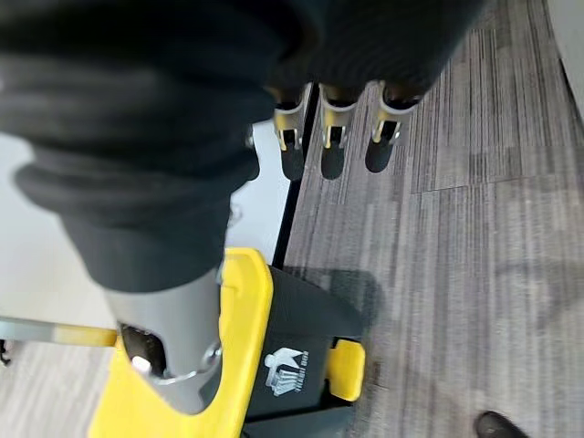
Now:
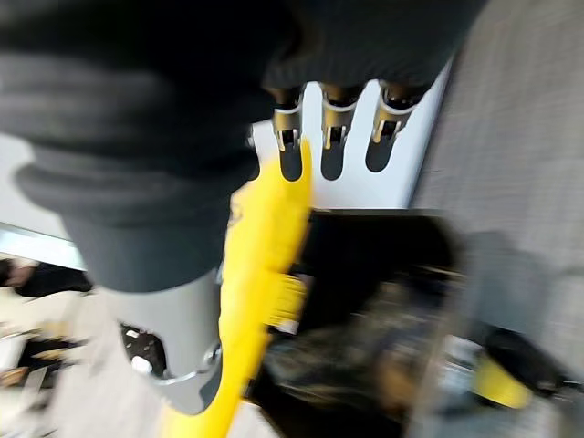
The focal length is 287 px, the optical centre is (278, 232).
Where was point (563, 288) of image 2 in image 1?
[361, 295]
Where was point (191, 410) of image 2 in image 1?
on the gripper
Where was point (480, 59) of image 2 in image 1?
[317, 129]
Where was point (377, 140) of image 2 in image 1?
on the gripper
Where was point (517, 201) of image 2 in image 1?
[336, 233]
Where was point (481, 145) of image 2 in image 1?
[316, 192]
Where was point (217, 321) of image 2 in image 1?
on the gripper
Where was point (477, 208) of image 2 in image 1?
[313, 239]
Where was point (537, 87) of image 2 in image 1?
[348, 152]
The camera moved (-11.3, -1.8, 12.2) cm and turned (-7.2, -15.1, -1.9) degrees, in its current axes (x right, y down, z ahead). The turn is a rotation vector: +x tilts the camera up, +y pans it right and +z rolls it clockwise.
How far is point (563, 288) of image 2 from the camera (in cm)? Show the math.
In image 1: (361, 295)
Lens distortion: small
Corrected for the turn = (361, 295) rotated by (7.2, 15.1, 1.9) degrees = (447, 267)
Shift in x = 447 - 563 = -116 px
Pixels from centre = 447 - 278 = 169 px
Depth = (focal length × move right - pixels from centre × move ahead) / shift = (287 × (-11.3) - 169 × 12.2) / (-116) = (-3243.1 - 2061.8) / (-116) = -5304.9 / (-116) = 45.7 cm
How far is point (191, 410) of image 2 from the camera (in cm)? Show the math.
In image 1: it moves with the camera, so can't triangulate
Depth ≈ 10.9 cm
